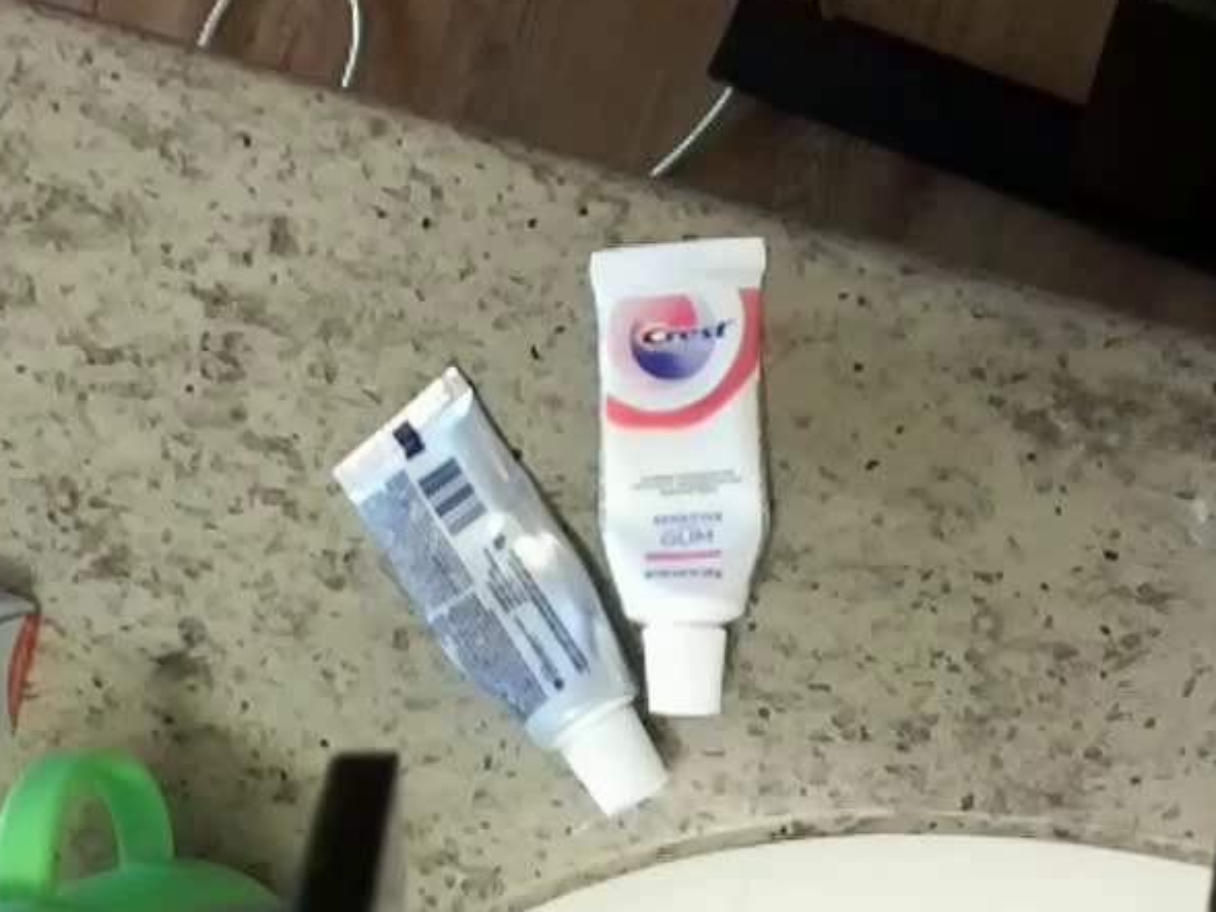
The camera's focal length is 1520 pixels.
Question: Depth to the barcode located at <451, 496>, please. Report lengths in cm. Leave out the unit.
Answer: 33.3

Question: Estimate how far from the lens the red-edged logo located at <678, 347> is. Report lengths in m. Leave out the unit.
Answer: 0.321

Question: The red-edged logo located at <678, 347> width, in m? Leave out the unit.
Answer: 0.031

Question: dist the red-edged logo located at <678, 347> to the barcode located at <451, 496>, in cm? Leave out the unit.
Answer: 5.9

